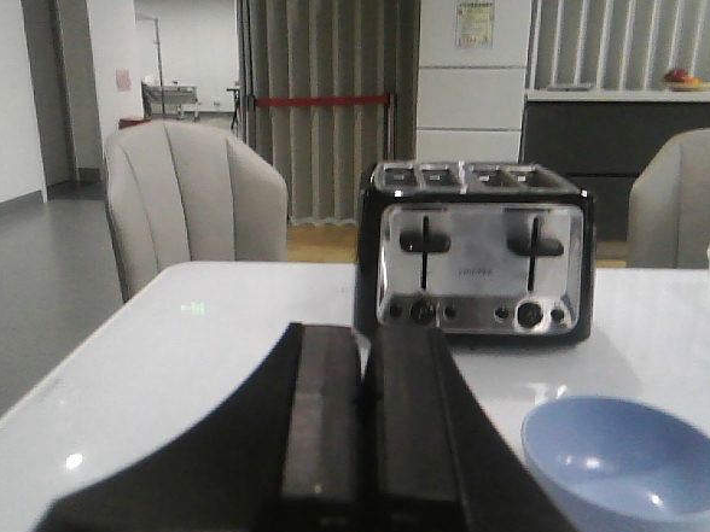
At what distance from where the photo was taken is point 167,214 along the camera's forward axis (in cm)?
152.0

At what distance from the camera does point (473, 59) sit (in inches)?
122.89

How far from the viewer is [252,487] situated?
69mm

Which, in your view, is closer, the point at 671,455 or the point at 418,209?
the point at 671,455

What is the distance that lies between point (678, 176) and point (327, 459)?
177.4cm

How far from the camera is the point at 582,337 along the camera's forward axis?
647 mm

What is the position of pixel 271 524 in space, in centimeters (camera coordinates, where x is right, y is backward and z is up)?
(-1.0, -7.0, -2.9)

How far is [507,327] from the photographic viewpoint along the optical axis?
0.640m

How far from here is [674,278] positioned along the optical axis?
89.3cm

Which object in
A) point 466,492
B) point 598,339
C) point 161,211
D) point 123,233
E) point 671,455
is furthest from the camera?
point 161,211

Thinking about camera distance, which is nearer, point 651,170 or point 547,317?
point 547,317

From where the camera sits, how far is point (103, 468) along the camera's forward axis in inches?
18.60

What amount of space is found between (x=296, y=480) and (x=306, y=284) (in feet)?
2.626

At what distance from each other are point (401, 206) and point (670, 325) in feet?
1.254

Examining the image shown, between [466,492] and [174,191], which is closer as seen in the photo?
[466,492]

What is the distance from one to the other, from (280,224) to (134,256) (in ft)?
1.317

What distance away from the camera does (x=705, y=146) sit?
1580 millimetres

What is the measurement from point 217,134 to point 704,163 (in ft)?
4.347

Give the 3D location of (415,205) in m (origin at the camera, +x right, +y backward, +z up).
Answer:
(0.064, -0.616, 0.063)

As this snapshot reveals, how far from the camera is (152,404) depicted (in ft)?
1.831

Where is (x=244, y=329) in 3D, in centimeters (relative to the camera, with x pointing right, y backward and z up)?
(-13.2, -71.8, -7.6)

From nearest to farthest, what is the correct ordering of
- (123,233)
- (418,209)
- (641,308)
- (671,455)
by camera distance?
(671,455) < (418,209) < (641,308) < (123,233)
